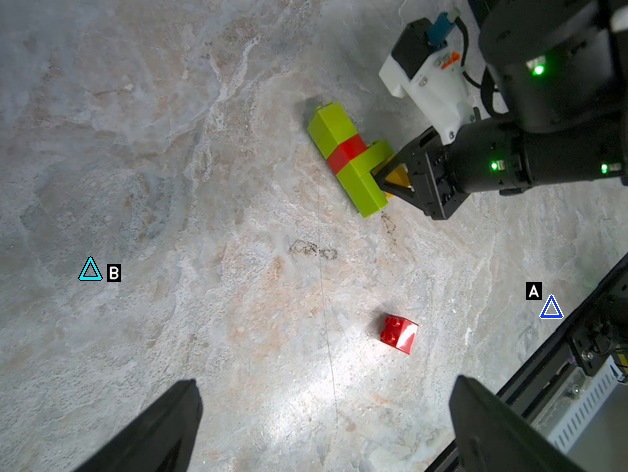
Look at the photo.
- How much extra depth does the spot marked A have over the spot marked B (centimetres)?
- 14.2 centimetres.
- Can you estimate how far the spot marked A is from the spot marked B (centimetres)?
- 57.6 centimetres.
